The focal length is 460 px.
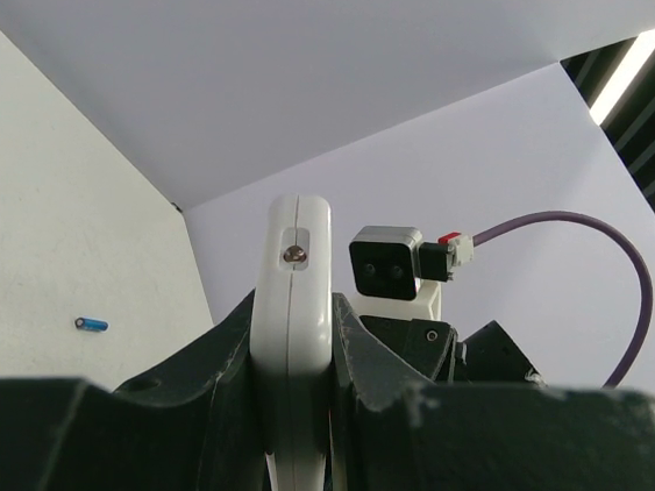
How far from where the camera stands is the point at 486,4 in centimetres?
81.9

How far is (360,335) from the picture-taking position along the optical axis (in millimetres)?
101

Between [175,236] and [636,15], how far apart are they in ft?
3.574

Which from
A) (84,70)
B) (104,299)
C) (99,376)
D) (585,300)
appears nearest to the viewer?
(99,376)

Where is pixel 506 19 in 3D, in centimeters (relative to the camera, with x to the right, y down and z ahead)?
(33.9, -42.8, 86.7)

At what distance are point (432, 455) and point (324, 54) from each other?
32.73 inches

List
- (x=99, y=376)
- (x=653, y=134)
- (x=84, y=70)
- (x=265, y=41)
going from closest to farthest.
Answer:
(x=99, y=376)
(x=84, y=70)
(x=265, y=41)
(x=653, y=134)

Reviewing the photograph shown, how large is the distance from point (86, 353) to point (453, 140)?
0.830m

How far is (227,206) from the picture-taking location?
3.365 feet

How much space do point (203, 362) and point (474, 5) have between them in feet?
2.953

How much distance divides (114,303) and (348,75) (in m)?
0.579

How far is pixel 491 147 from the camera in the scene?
3.238 feet

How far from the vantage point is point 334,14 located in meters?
0.723

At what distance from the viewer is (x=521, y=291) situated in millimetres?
874

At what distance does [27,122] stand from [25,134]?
0.072 ft

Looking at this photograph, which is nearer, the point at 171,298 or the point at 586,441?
the point at 586,441

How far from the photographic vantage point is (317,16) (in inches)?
28.17

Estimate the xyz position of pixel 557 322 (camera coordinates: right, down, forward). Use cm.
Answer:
(42.3, 14.2, 84.6)

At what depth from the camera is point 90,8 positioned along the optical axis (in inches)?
23.11

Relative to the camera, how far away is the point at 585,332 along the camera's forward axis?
0.836 metres

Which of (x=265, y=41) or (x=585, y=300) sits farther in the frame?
(x=585, y=300)

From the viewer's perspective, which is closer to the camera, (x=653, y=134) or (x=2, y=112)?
(x=2, y=112)

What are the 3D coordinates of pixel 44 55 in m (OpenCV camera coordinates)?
(-0.393, -0.265, 0.619)
